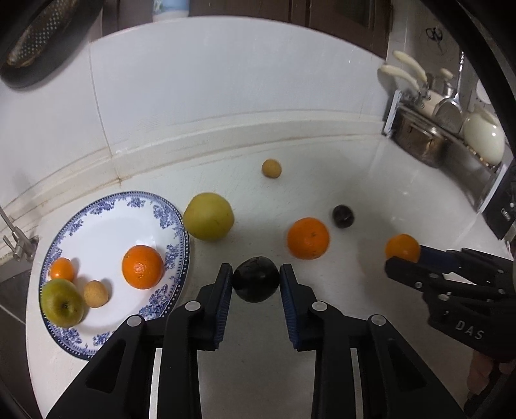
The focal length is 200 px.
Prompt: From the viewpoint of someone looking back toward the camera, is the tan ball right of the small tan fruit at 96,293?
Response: No

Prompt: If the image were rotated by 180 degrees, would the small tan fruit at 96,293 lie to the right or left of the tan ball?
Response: Right

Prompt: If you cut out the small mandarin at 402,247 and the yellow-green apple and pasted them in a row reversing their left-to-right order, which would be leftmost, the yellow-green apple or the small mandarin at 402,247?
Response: The small mandarin

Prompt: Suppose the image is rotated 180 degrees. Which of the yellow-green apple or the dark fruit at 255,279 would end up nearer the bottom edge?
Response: The yellow-green apple

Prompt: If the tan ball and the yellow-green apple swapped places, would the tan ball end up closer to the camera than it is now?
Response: Yes

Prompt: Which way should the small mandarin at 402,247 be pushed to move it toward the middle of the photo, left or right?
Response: Left

